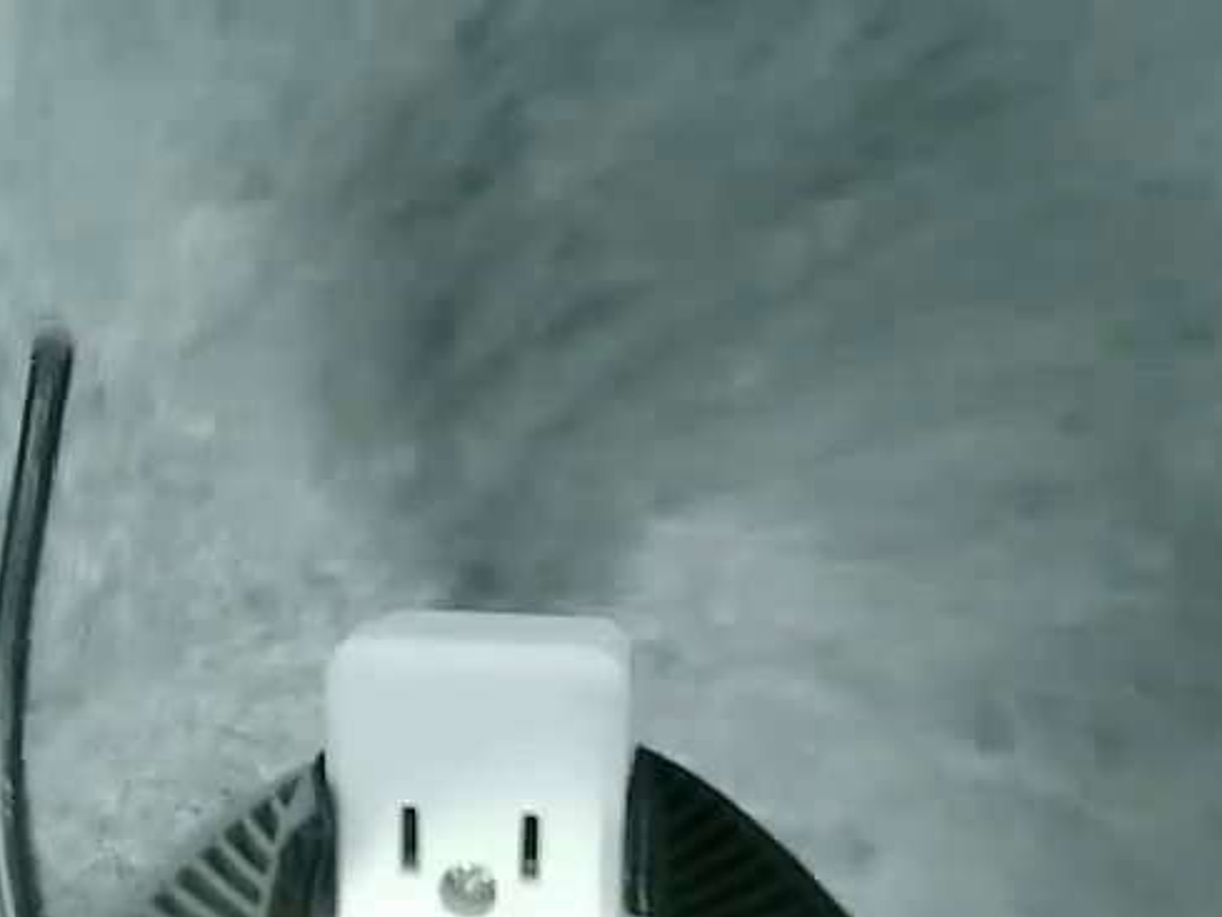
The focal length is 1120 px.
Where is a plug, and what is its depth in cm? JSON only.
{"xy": [481, 743], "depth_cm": 11.3}
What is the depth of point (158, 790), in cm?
18.5
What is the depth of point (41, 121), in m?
0.15
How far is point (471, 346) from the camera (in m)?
0.16
